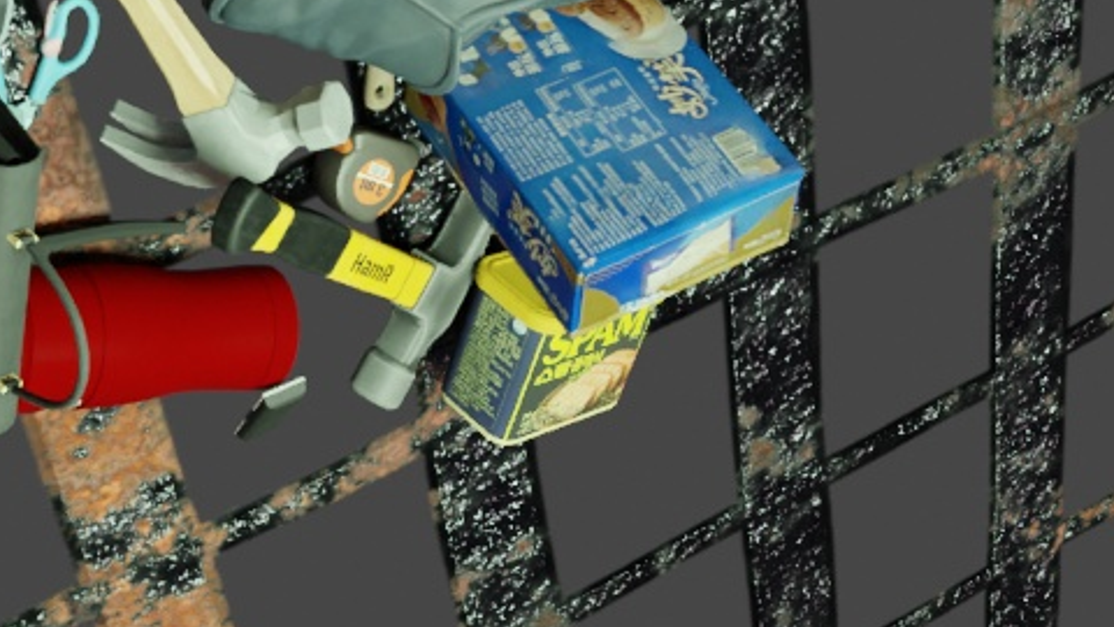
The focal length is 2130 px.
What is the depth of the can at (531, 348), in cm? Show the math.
Edge pixels: (456, 326), (625, 389)
Actual size ≈ 12.0 cm
Apparent size = √((625 − 456)² + (389 − 326)²) = 180 px
Depth = focal length × actual size ÷ apparent size = 2130 × 12.0 ÷ 180 = 142.0 cm
